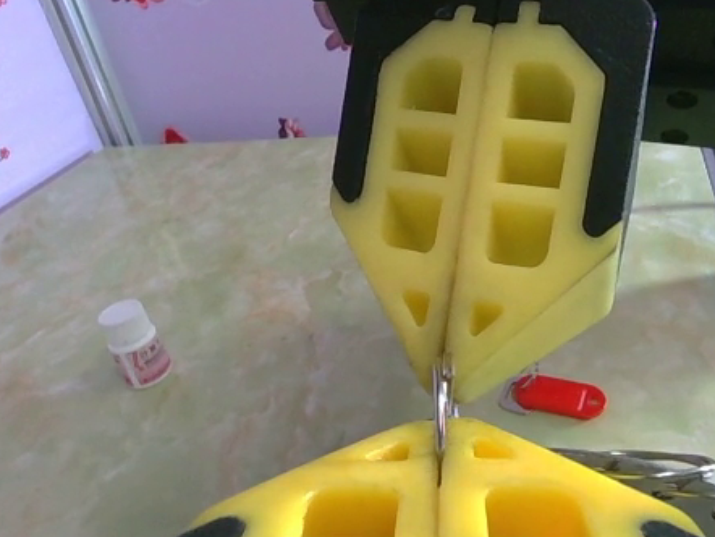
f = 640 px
**If the red key @ (534, 392) is struck on the side facing toward the small white bottle @ (135, 345), which way does it get knocked from the camera's view, right or left?
(A) left
(B) right**
(B) right

**If a laser dot intended for the red key @ (534, 392) fell on the small white bottle @ (135, 345), would the dot be off to the left or right of where it should be?
(A) left
(B) right**
(A) left

